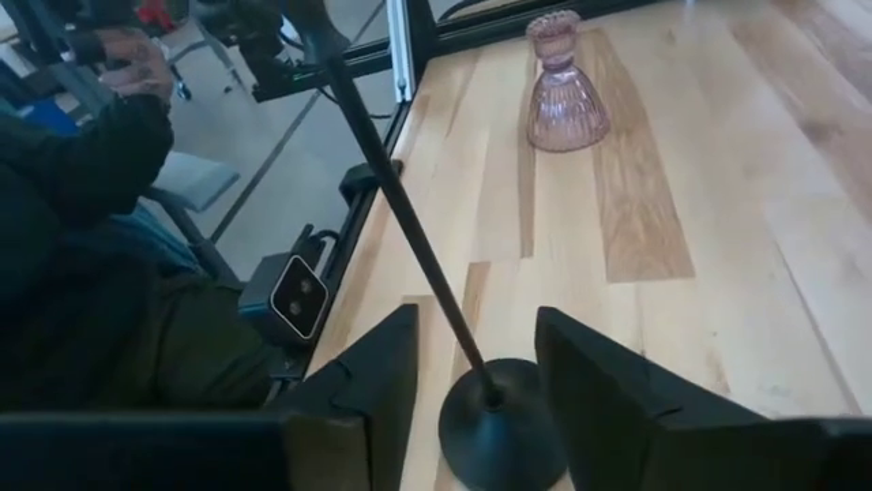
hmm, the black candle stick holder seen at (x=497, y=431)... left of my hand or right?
It's right for the black candle stick holder seen at (x=497, y=431).
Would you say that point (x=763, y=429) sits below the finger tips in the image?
Yep.
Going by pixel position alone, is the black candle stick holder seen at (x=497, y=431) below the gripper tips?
Yep.
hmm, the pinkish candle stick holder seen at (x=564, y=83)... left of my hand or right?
It's right for the pinkish candle stick holder seen at (x=564, y=83).
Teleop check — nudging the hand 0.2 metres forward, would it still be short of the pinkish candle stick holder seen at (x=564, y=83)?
yep
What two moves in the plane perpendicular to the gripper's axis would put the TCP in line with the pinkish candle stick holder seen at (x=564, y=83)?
In the gripper's frame, pointing the fingers straight at the pinkish candle stick holder seen at (x=564, y=83) calls for a shift of 8.6 centimetres to the right and 5.4 centimetres up.
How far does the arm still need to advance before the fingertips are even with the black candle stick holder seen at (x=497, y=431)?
The black candle stick holder seen at (x=497, y=431): 6.7 centimetres.
